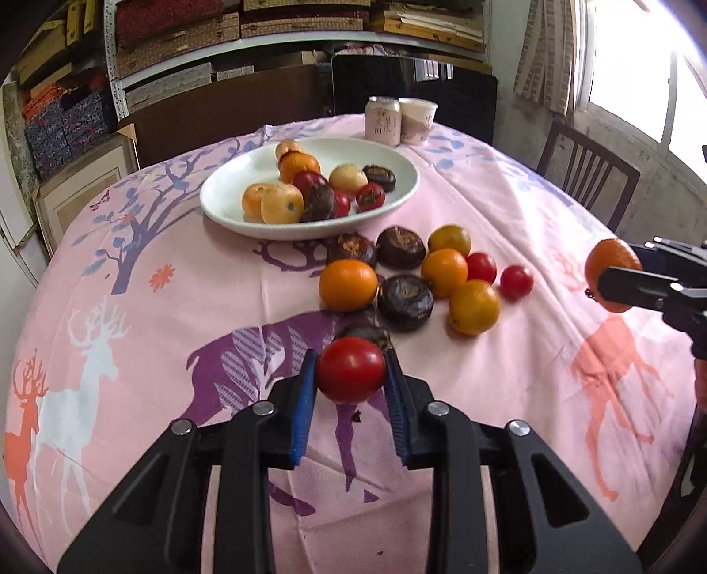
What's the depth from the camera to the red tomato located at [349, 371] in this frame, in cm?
10.6 centimeters

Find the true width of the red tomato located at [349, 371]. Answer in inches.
1.2 inches

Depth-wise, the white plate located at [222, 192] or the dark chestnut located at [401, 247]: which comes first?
The dark chestnut

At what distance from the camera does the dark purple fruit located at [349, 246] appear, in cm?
21.3 centimeters

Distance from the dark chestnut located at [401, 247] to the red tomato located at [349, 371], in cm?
13.4 centimeters

